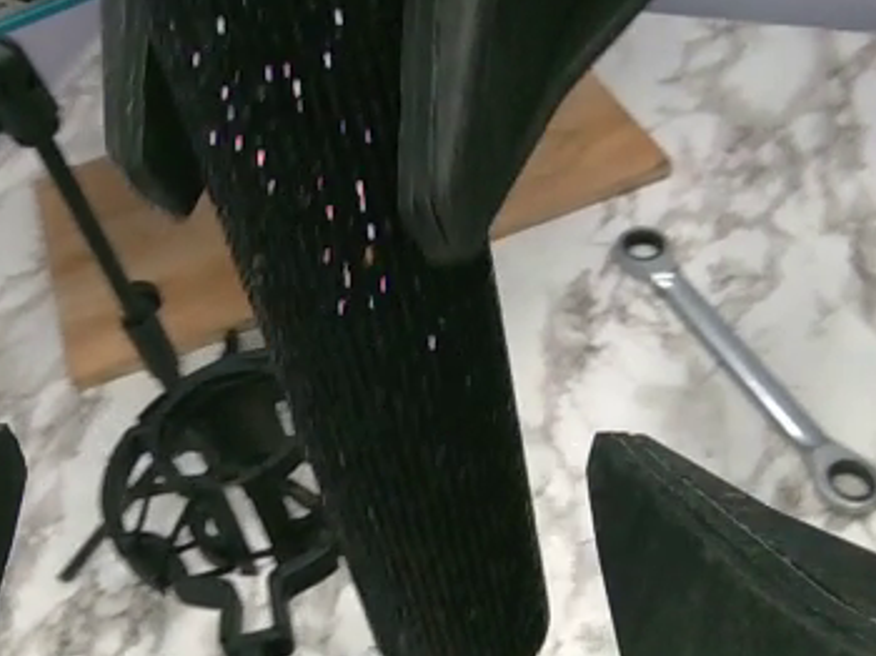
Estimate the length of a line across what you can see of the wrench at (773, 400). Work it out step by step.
True size ≈ 23.2 cm
Edges: (622, 235), (872, 509)
Size in pixels = sqrt((872 - 622)^2 + (509 - 235)^2) = 371 px
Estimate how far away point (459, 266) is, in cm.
13.7
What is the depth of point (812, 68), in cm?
74.2
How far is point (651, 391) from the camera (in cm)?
58.4
